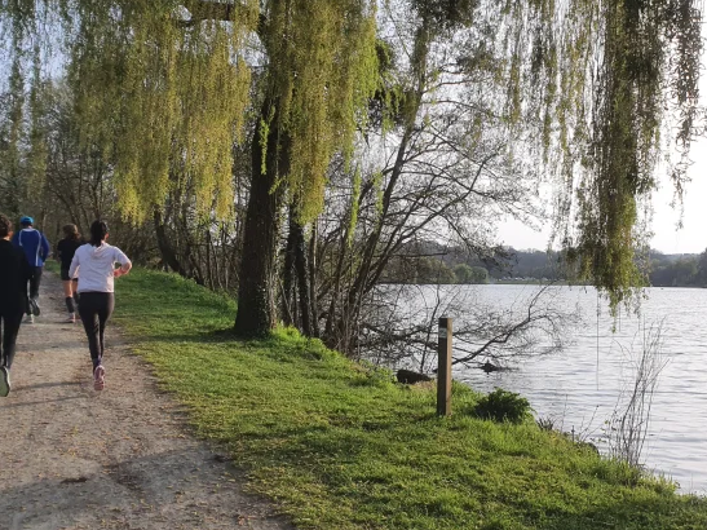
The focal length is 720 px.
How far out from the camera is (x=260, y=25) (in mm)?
8451

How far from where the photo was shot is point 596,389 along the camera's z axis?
16.6 m

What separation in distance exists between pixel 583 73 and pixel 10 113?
17.1 ft

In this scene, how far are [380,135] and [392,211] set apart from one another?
7409 millimetres

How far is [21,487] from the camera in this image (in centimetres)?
541

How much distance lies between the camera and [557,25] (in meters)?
5.26

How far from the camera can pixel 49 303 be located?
18.0 m

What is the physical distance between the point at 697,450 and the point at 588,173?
28.6 ft

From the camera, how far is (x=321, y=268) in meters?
20.8

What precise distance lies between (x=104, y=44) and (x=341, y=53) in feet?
8.23

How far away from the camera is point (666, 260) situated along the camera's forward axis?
5169 mm

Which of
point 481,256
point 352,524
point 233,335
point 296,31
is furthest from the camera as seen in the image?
point 481,256

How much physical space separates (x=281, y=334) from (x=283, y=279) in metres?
3.92

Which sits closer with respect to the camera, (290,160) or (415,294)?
(290,160)

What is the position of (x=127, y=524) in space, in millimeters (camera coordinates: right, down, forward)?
(-1536, 1759, 4855)

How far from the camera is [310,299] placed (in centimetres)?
1768

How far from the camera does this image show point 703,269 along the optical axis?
265 inches

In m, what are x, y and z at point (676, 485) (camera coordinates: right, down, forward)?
(3.07, 2.09, 6.89)

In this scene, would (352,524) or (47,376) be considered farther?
(47,376)

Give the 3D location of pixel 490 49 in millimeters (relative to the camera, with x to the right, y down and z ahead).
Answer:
(1053, -1656, 5514)

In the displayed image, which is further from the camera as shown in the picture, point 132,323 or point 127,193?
point 132,323

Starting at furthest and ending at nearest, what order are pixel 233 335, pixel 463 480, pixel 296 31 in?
pixel 233 335 > pixel 296 31 > pixel 463 480

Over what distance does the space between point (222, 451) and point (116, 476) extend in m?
1.08
